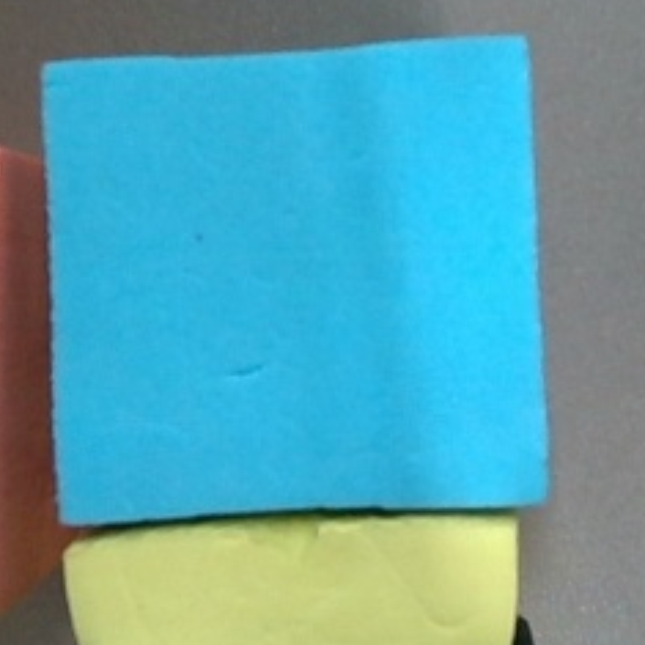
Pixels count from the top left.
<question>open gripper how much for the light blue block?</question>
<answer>~60 mm.</answer>
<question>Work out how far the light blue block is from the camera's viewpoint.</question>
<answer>~132 mm.</answer>
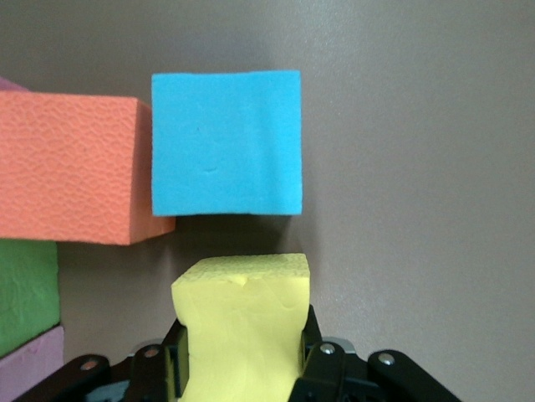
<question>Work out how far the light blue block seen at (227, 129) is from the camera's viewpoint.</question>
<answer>~131 mm.</answer>
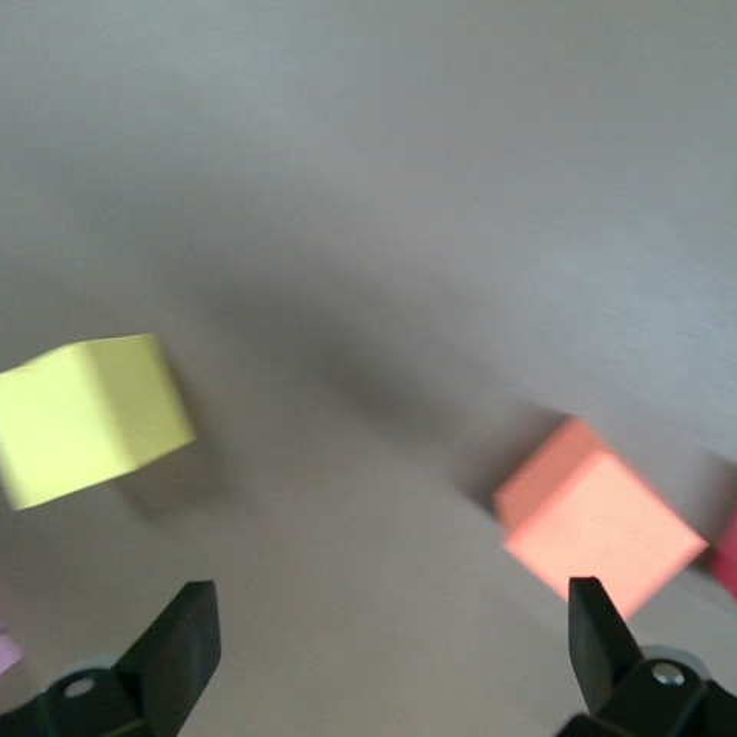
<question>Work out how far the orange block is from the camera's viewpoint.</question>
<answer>~243 mm.</answer>
